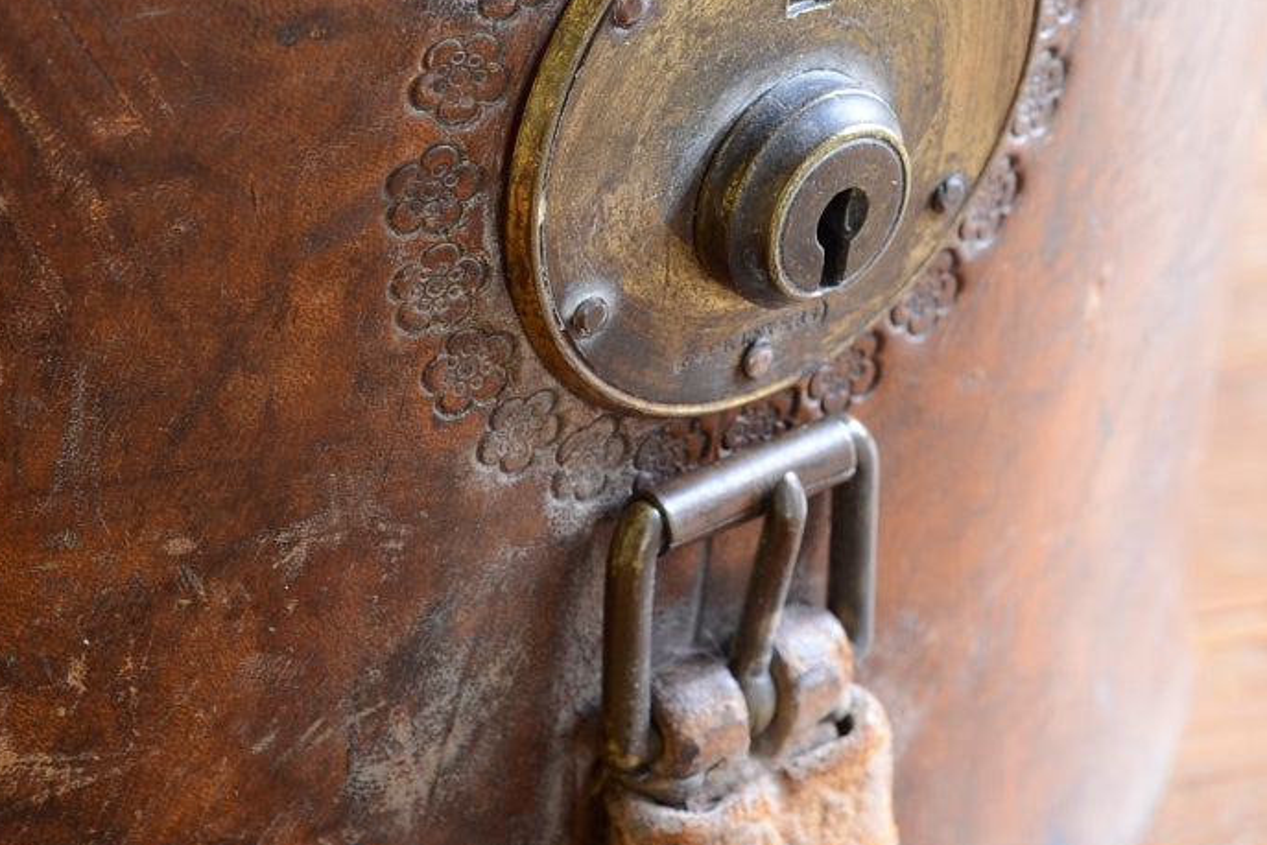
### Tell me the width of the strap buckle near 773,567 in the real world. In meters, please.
Approximately 0.026 meters.

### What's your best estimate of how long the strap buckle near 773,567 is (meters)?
Approximately 0.037 meters.

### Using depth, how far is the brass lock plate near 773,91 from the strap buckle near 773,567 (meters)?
Approximately 0.049 meters.

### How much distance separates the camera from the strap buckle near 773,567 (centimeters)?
Approximately 39.9 centimeters.

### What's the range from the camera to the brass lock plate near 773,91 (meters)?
Approximately 0.377 meters.

